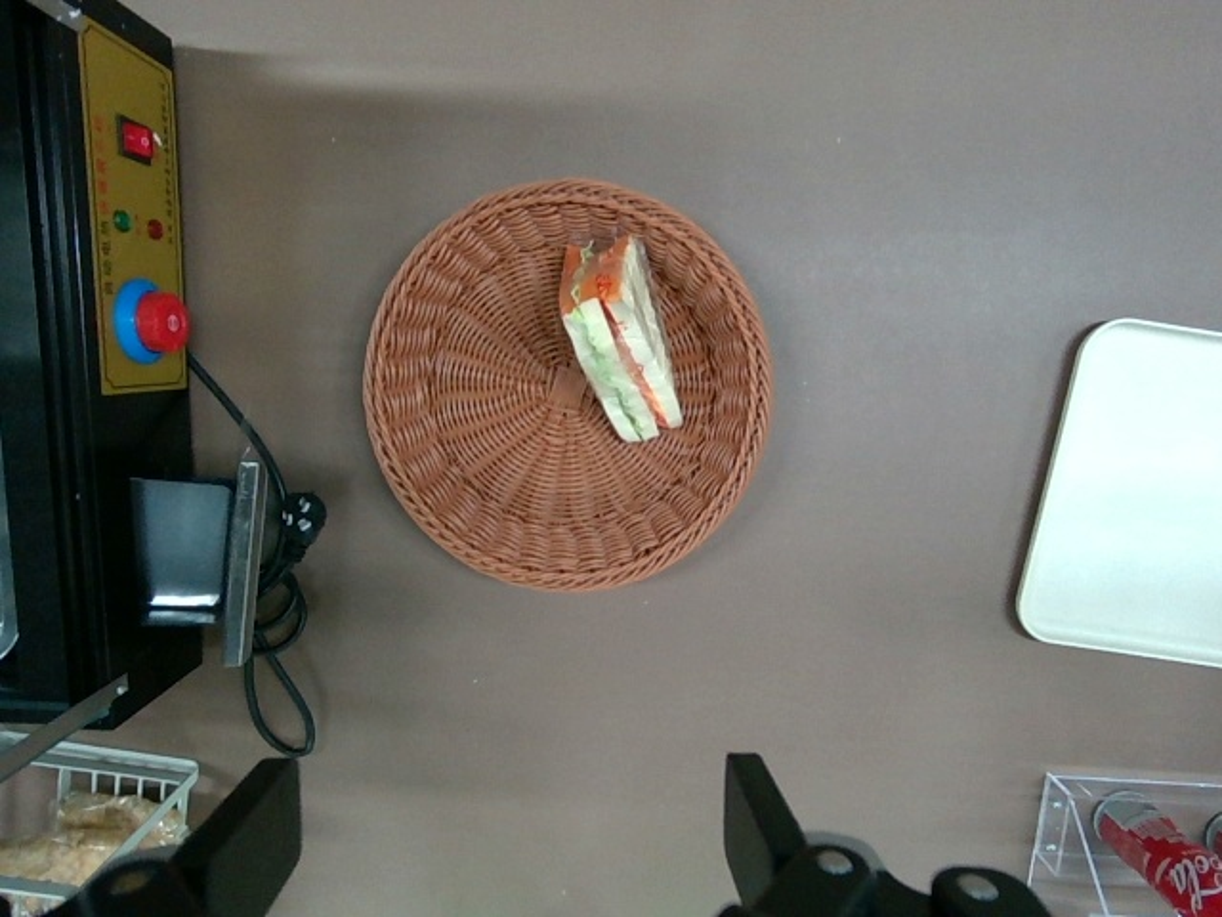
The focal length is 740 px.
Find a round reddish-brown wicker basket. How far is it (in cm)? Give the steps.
Location: (499, 449)
Edge pixels: (568, 180), (568, 589)
Size in pixels = 589 − 180 = 409 px
Real size ≈ 29.1 cm
Depth = focal length × real size ÷ size in pixels = 740 × 29.1 ÷ 409 = 52.7 cm
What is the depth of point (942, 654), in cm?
61.1
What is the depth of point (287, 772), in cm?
13.6
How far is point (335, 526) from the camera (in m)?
0.60
